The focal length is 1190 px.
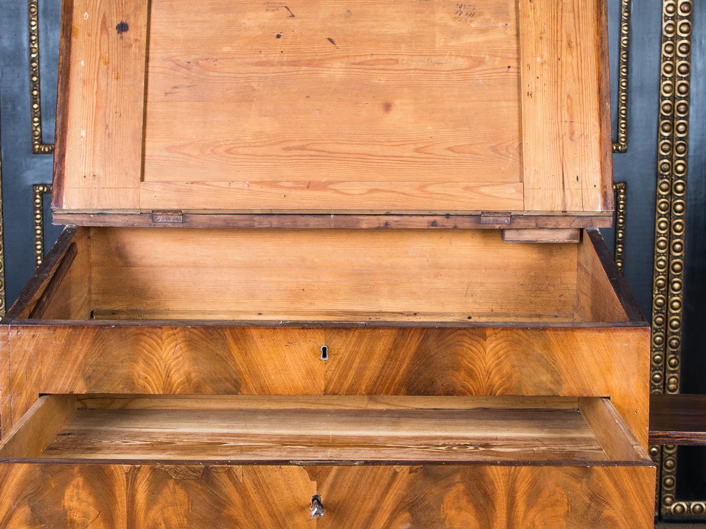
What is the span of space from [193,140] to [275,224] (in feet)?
0.82

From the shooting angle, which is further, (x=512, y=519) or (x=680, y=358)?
(x=680, y=358)

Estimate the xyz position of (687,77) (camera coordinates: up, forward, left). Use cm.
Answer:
(58, 371, -103)

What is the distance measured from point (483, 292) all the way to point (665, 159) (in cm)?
148

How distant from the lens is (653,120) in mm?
3724

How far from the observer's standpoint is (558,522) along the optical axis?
167cm

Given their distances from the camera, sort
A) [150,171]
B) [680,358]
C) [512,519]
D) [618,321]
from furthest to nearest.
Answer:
[680,358]
[150,171]
[618,321]
[512,519]

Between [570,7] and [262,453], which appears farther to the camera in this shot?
[570,7]

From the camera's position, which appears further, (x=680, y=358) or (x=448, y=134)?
(x=680, y=358)

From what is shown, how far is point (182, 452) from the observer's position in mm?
1911

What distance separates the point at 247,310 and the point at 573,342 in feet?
2.74

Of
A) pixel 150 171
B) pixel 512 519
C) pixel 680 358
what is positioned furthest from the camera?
pixel 680 358

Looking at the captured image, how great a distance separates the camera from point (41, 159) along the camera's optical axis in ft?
12.2

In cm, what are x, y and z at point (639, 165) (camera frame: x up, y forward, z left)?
(31, 374, -89)

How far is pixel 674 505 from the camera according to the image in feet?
12.6

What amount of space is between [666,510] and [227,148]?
2167 millimetres

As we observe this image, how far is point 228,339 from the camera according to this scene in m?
1.91

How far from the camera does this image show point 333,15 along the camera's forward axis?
2.53 metres

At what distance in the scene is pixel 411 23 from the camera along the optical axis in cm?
253

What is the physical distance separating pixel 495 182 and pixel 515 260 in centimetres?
18

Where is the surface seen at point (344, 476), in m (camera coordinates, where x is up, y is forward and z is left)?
(-0.30, 1.66, 0.01)

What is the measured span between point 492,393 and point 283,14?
103 centimetres

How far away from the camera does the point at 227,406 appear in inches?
86.8
